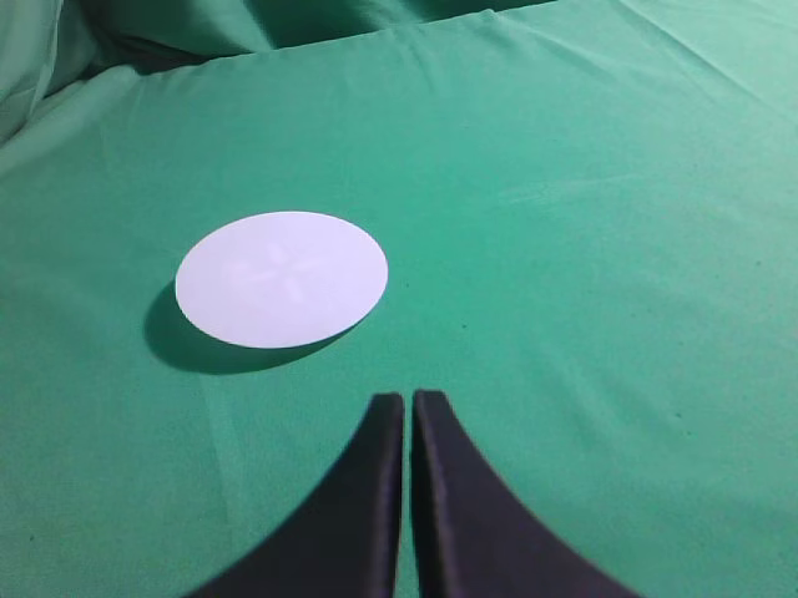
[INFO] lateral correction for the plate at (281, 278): left
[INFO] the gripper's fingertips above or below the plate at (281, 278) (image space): below
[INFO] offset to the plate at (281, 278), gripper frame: 7.0 cm to the left; 5.1 cm down; 22.0 cm forward
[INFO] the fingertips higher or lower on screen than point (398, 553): higher
